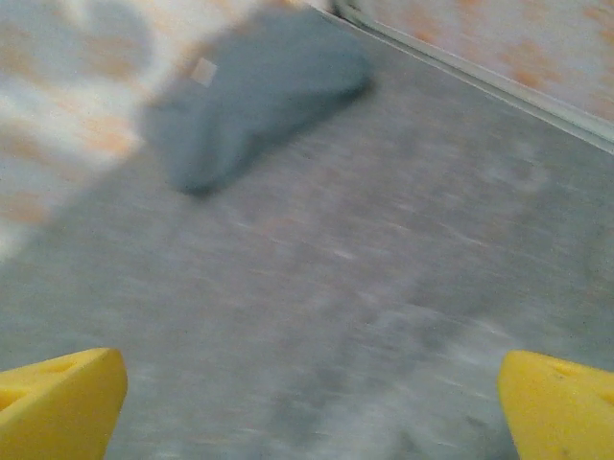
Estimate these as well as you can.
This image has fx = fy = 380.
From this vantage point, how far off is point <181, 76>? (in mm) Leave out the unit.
463

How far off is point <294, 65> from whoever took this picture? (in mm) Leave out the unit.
397

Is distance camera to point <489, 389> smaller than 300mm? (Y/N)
Y

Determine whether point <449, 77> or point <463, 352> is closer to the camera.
point <463, 352>

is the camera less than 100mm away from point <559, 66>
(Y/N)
N

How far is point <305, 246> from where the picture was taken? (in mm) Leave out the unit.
290

